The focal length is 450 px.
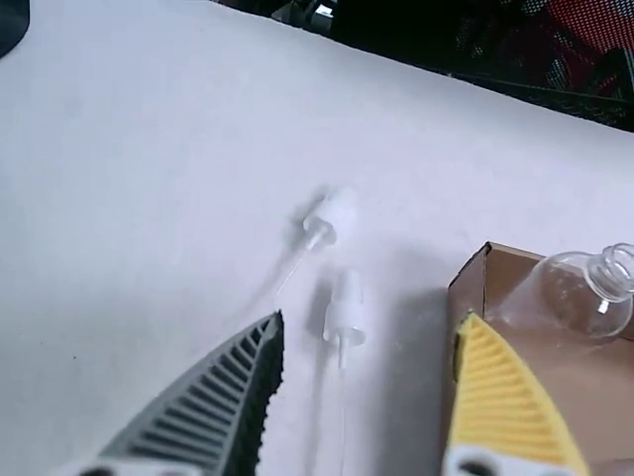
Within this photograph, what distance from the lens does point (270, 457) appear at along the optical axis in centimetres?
19.7

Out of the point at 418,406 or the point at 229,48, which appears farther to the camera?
the point at 229,48

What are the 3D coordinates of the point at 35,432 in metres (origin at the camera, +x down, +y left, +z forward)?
(0.084, 0.117, 0.192)

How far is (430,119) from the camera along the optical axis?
329mm

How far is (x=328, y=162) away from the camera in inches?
11.52

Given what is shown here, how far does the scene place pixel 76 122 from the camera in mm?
268

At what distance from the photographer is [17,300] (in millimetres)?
213

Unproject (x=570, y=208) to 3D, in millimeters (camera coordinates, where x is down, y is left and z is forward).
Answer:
(-18, -176, 305)

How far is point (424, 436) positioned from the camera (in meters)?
0.219

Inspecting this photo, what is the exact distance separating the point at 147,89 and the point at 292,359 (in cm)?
19.5

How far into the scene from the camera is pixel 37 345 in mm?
206

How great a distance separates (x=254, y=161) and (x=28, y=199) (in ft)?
0.410

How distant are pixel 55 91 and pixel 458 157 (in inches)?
10.35

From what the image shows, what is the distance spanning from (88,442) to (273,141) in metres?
0.193

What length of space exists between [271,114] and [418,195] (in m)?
0.112

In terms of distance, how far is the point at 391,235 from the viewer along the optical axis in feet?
0.897

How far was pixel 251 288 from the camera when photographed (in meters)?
0.236

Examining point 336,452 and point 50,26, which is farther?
point 50,26

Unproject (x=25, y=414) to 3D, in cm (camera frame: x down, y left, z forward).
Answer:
(7.7, 12.2, 19.3)

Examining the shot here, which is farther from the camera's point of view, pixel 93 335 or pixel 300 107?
pixel 300 107

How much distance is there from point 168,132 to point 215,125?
0.029 meters
